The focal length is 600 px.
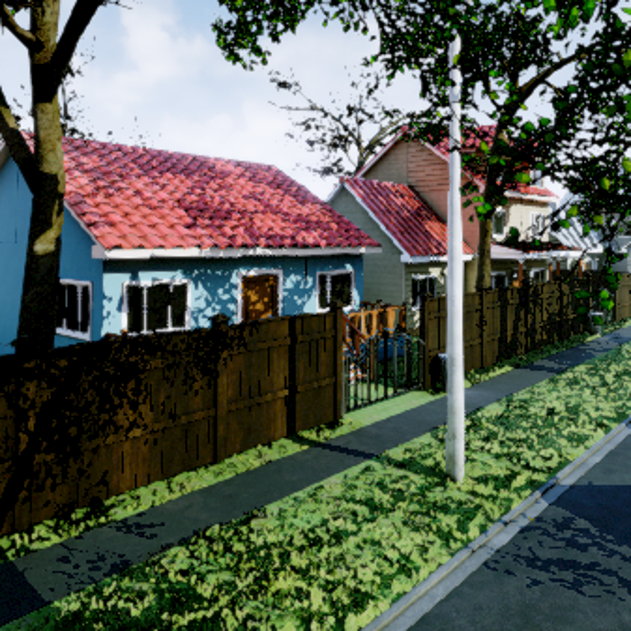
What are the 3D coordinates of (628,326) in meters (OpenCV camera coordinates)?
(14.94, 0.35, 28.67)

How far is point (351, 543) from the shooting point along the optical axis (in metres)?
8.71

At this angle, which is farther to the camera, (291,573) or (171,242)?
(171,242)

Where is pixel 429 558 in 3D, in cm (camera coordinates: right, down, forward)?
(152, 310, 853)

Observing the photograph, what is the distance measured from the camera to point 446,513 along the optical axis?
9664mm

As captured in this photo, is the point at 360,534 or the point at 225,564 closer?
the point at 225,564

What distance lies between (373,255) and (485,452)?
1380 centimetres

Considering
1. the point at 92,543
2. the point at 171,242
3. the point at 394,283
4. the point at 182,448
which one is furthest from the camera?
the point at 394,283

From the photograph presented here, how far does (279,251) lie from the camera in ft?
57.9

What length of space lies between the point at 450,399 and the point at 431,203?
19.4 meters

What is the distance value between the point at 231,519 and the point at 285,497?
107 centimetres

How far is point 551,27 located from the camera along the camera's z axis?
5.76 meters

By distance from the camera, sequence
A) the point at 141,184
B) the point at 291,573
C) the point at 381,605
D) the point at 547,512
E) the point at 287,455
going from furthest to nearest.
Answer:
the point at 141,184 > the point at 287,455 > the point at 547,512 > the point at 291,573 > the point at 381,605

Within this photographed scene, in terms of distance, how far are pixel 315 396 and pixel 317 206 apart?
1044 cm

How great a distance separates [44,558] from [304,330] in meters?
6.15

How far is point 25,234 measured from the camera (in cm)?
1710

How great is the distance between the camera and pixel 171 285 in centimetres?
1576

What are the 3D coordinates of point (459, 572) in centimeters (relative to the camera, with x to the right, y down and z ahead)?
(185, 315, 825)

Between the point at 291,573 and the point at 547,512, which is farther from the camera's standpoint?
the point at 547,512

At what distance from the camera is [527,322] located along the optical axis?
2124cm

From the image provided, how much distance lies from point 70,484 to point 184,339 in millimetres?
2683

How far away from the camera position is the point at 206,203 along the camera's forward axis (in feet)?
59.2

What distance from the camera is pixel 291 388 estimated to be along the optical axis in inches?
497
